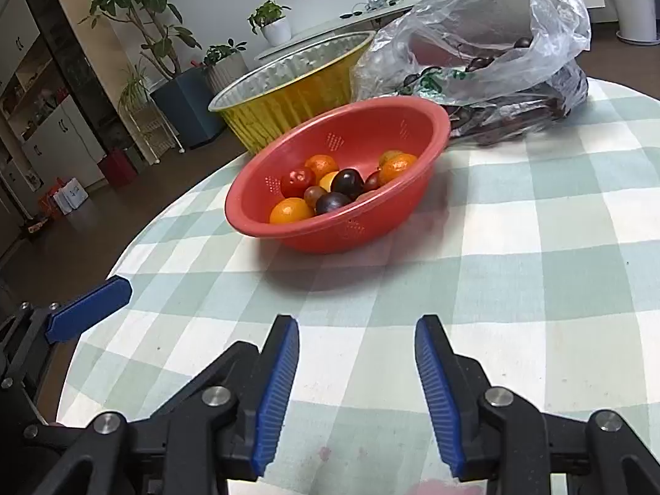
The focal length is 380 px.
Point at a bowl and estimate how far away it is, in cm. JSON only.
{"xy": [403, 124], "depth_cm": 34.5}
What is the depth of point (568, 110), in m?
0.30
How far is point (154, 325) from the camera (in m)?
0.31
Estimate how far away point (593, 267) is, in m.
0.20
